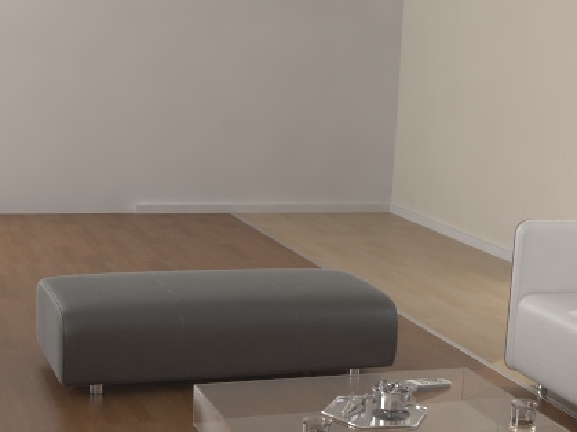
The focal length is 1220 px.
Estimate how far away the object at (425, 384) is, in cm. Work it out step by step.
Edges: (406, 384), (451, 382)
Physical size ≈ 13.7 cm
Size in pixels = √((451 − 406)² + (384 − 382)²) = 45 px
Distance from the camera = focal length × physical size ÷ size in pixels = 1220 × 13.7 ÷ 45 = 371.4 cm
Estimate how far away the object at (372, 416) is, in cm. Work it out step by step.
Edges: (322, 412), (426, 412)
Physical size ≈ 29.4 cm
Size in pixels = 426 − 322 = 104 px
Distance from the camera = focal length × physical size ÷ size in pixels = 1220 × 29.4 ÷ 104 = 344.9 cm
